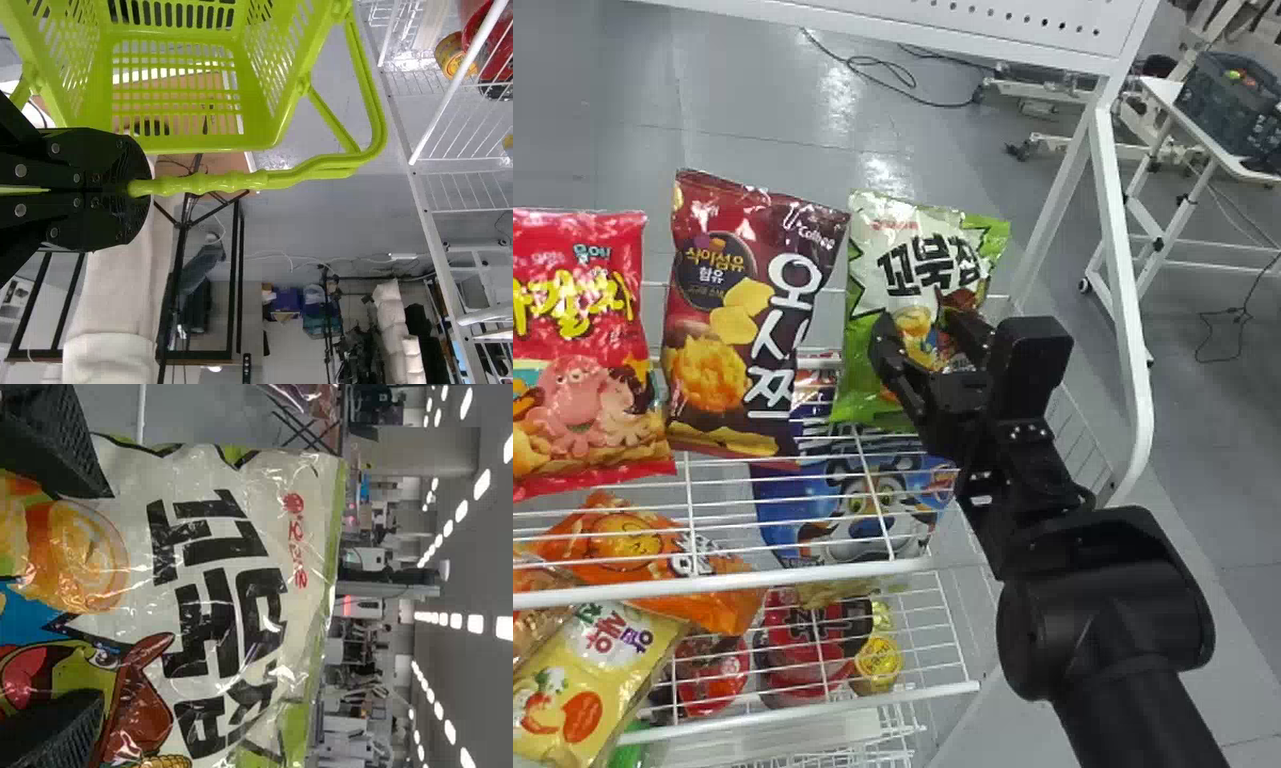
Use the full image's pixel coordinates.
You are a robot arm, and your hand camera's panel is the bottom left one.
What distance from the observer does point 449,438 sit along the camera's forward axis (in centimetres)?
603.3

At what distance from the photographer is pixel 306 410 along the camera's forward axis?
0.226 m

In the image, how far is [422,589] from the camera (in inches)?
159.65

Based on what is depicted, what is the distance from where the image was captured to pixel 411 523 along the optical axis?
6758mm
